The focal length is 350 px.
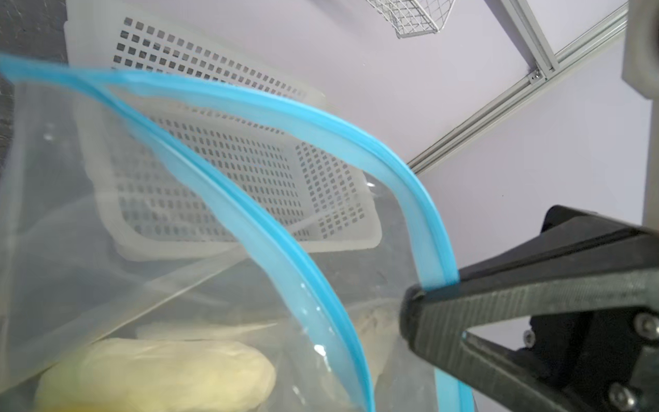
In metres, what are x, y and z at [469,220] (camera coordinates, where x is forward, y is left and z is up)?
(0.825, -0.345, -0.036)

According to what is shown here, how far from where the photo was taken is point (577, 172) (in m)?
0.681

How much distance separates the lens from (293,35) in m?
0.609

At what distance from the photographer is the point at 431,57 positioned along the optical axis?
0.692m

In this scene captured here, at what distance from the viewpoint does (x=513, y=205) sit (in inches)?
29.90

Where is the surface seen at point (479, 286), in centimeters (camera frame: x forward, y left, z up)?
(9.2, -4.2, -2.1)

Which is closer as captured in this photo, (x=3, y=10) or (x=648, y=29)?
(x=648, y=29)

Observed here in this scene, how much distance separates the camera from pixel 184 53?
0.449m

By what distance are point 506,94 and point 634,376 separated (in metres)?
0.841

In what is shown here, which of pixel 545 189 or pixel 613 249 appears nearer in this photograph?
pixel 613 249

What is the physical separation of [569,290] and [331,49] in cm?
62.3

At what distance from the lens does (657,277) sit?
0.078 meters

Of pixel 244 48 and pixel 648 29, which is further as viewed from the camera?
pixel 244 48

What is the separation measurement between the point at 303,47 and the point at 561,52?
1.775ft

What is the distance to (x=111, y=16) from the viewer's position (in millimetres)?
391

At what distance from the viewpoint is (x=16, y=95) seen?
0.381 m

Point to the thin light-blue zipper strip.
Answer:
[292, 259]

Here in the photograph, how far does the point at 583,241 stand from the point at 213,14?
23.03 inches

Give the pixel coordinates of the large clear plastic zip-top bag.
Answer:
[22,271]
